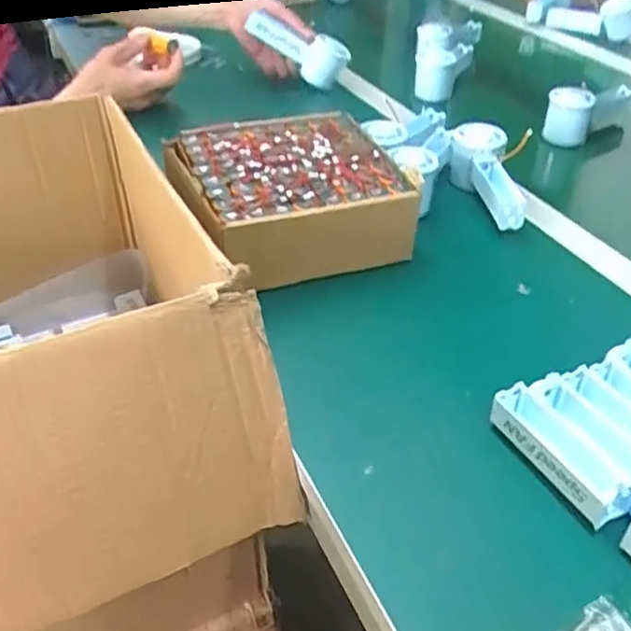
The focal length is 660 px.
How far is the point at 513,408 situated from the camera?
1.539ft

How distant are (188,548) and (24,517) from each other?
107 mm

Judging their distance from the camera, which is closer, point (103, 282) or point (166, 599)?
point (166, 599)

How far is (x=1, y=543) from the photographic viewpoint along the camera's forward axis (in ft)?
1.279

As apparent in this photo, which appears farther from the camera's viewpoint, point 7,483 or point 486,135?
point 486,135

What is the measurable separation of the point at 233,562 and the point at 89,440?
28.6cm

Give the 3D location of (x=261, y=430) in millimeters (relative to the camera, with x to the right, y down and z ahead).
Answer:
(-36, 78, 447)

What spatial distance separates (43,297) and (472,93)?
0.681 metres

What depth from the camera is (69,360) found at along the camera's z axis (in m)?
0.362

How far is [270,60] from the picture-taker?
2.916 feet

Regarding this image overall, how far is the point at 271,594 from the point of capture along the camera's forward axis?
702 millimetres

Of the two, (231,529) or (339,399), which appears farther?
(339,399)

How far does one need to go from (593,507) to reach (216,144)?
0.445 m

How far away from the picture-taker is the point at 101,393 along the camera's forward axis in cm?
38.5

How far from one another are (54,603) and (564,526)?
0.605 meters

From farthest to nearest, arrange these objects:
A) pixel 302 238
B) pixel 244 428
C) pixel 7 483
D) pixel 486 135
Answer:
1. pixel 486 135
2. pixel 302 238
3. pixel 244 428
4. pixel 7 483

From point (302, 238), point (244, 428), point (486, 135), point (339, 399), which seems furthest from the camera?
point (339, 399)

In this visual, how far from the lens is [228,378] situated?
429mm

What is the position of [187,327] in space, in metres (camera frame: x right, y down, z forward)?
(-0.079, 0.007, 0.410)

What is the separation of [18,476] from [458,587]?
646 millimetres

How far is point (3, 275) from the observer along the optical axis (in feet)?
2.789

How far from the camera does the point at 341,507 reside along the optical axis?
85.0 centimetres

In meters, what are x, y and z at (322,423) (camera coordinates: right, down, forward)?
(0.008, 0.124, 0.765)
